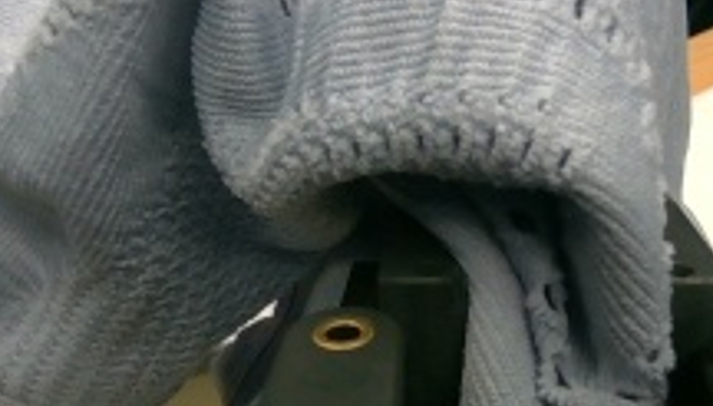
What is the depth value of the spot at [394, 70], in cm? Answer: About 8.1 centimetres
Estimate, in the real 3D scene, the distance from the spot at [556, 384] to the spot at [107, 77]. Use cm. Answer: About 7.1 centimetres
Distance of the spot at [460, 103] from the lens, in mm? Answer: About 77 millimetres
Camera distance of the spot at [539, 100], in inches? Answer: About 3.0 inches
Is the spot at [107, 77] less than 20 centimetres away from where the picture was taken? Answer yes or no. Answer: Yes
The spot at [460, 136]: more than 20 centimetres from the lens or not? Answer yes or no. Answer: No
